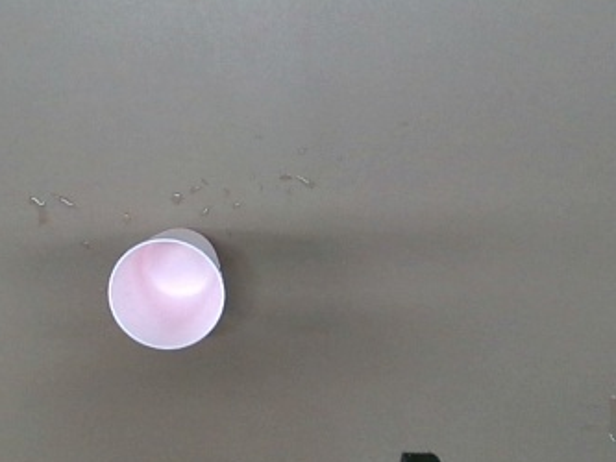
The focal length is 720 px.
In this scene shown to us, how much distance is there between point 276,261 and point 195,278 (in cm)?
6.5

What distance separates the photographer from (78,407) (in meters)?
0.569

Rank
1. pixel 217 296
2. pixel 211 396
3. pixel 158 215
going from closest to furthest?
1. pixel 217 296
2. pixel 158 215
3. pixel 211 396

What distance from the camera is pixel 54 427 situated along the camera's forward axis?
1.877ft

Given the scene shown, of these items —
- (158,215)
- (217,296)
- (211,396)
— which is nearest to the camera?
(217,296)

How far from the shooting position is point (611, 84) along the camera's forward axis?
53.6cm

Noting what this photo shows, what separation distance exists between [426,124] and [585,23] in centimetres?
13.2

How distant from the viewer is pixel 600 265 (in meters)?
0.567

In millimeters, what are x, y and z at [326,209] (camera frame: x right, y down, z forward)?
(13, -16, 545)

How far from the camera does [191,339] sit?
48.8 cm

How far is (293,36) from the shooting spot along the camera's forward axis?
51.4 cm

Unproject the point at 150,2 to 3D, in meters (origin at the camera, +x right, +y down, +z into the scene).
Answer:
(-0.114, -0.165, 0.502)

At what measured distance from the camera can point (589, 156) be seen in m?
0.548

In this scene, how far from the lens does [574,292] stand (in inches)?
22.48

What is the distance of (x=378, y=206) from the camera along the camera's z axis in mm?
547

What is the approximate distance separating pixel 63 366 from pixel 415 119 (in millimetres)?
334

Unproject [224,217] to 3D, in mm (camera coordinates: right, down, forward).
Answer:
(-64, -11, 541)

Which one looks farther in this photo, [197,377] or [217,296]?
[197,377]

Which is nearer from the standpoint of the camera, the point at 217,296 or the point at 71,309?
the point at 217,296

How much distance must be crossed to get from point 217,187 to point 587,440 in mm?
357

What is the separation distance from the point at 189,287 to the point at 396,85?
212 mm

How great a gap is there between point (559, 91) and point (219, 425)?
1.197ft

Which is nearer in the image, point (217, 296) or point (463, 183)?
point (217, 296)
